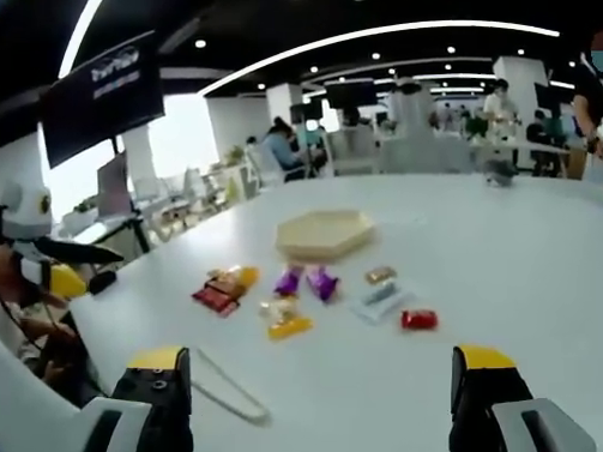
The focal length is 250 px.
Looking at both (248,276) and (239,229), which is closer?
(248,276)

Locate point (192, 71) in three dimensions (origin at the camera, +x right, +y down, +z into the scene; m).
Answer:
(-2.158, -2.963, 3.901)

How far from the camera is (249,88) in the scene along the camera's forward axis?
18.893ft

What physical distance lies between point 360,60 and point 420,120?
162.61 inches

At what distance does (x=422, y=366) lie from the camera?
0.648 ft

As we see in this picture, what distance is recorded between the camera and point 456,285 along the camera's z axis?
0.295m

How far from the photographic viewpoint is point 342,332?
10.75 inches

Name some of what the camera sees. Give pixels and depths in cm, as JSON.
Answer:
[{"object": "small red packet", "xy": [418, 320], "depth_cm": 24.6}, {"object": "broad white worktop", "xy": [532, 259], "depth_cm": 28.4}, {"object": "pale hexagonal tray", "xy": [324, 233], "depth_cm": 55.2}, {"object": "purple-wrapped sweets", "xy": [325, 287], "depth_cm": 33.8}]

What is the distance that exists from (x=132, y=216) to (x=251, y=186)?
11.042ft

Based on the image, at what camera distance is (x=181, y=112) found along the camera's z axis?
4.707m

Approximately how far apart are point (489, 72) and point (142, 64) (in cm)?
715.4

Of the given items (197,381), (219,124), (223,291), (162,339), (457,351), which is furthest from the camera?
(219,124)

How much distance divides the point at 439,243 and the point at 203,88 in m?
5.937

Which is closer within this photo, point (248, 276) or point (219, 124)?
point (248, 276)

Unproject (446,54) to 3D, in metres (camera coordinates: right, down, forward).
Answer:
(3.091, -3.855, 3.970)

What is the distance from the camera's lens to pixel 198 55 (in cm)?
354.4

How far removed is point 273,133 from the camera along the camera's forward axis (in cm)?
262.5

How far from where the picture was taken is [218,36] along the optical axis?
306.3 cm
